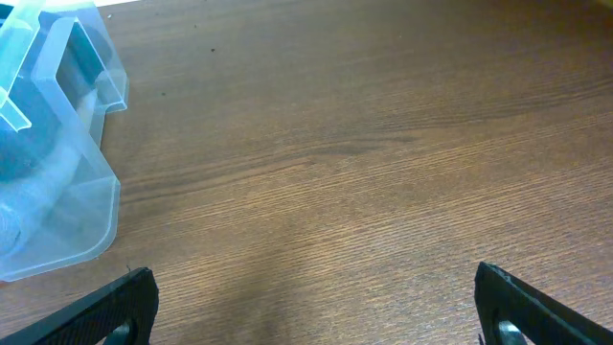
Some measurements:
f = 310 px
Relative to the TCP, is the container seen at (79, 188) off to the right?
(1) No
(2) Yes
=> (1) No
Does the TCP fall short of the container after 10 inches along its heading?
(1) Yes
(2) No
=> (2) No
